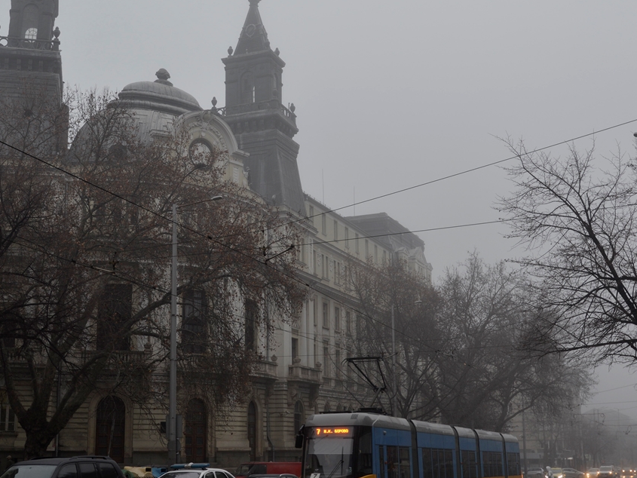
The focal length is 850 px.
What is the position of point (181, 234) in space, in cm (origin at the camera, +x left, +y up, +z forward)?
(531, 19, 3277)

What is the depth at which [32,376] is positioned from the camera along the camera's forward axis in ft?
102

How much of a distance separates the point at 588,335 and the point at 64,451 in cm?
3198

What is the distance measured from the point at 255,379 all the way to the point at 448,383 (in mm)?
11524

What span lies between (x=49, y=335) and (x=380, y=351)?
24124mm

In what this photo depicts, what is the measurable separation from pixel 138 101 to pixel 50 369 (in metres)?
23.0

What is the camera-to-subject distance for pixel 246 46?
7031 centimetres

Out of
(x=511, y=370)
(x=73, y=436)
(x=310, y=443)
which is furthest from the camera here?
(x=511, y=370)

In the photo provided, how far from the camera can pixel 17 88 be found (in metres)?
49.9

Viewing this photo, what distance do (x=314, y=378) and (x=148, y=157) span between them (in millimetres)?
29153

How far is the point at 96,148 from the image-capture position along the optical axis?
33.8m

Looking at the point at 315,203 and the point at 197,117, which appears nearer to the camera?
the point at 197,117

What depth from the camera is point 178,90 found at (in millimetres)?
52924

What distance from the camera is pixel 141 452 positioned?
1756 inches

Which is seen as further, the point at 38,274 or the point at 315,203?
the point at 315,203

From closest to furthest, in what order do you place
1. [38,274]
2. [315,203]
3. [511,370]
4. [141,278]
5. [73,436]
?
[38,274]
[141,278]
[73,436]
[511,370]
[315,203]

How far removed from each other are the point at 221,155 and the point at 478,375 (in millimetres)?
22062

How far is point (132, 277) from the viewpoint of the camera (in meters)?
32.9

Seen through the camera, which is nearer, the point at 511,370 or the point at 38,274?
the point at 38,274

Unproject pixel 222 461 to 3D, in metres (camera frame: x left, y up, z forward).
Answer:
(5.38, -12.51, 47.56)

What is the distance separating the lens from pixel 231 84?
68977 millimetres

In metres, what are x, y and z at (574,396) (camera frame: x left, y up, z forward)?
(-21.73, -13.33, 72.01)

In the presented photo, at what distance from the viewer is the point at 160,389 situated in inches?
1577
